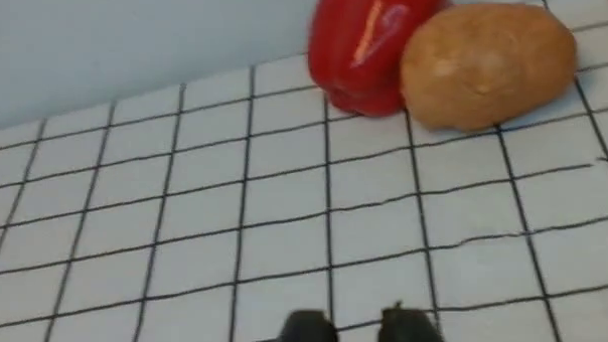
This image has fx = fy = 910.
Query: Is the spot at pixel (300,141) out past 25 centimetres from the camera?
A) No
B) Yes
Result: B
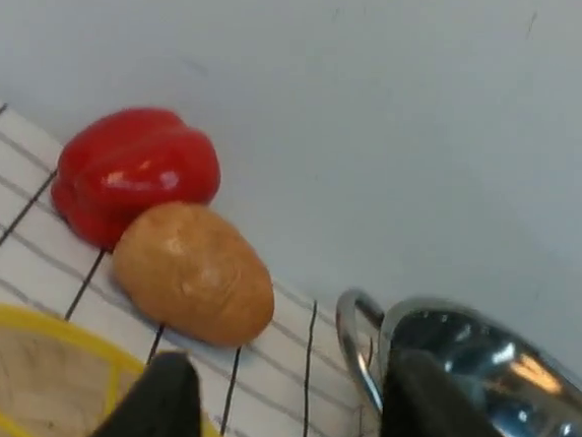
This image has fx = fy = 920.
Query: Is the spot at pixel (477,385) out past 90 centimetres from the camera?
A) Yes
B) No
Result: B
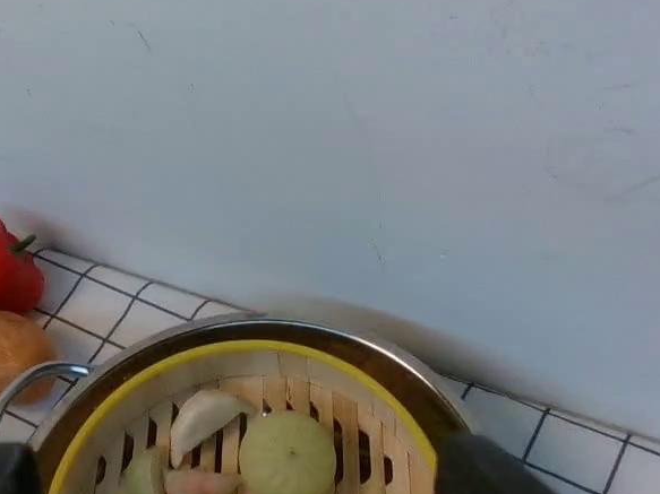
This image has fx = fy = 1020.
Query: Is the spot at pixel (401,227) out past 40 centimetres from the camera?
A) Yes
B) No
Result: A
